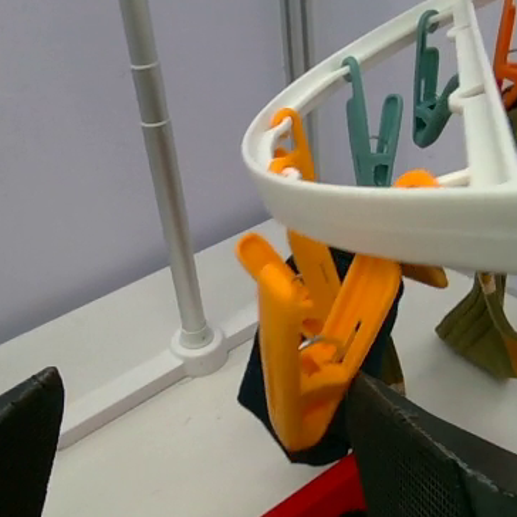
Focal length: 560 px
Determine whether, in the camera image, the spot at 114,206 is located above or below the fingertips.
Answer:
Above.
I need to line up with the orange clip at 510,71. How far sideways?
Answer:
0.168 meters right.
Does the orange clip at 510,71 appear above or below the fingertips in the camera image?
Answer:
Above.
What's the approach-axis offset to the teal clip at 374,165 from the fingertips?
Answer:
0.172 meters.
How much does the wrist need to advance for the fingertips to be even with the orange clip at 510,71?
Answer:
0.223 meters.
